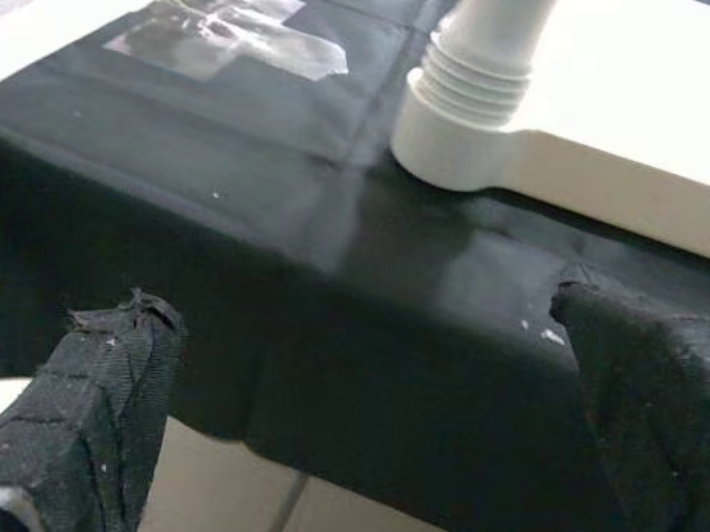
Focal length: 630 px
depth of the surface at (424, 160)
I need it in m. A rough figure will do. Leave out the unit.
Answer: 0.27
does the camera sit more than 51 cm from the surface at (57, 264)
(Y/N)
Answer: N.
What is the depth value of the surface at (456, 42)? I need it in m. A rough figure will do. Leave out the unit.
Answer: 0.25
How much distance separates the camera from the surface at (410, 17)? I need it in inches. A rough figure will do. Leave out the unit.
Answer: 17
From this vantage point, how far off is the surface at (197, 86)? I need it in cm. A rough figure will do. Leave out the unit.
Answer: 28
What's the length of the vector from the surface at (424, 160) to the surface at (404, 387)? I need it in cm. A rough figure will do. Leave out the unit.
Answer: 10
